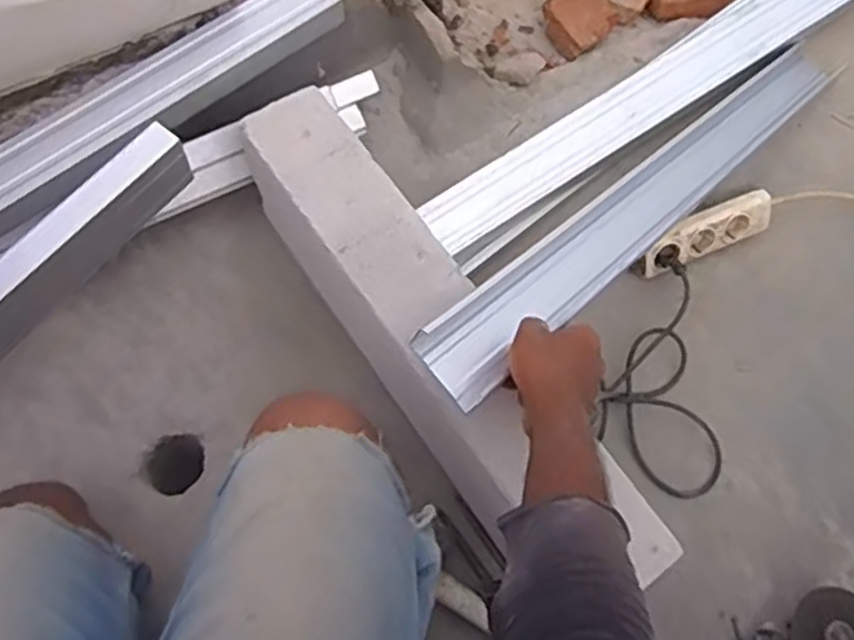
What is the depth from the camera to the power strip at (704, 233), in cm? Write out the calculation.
Opposite edges: (639, 263), (771, 208)
Real span across the view ≈ 18.5 cm
Span in pixels = √((771 − 639)² + (263 − 208)²) = 143 px
Focal length ≈ 780 px
Distance = focal length × real span / span in pixels = 780 × 18.5 / 143 = 100.9 cm
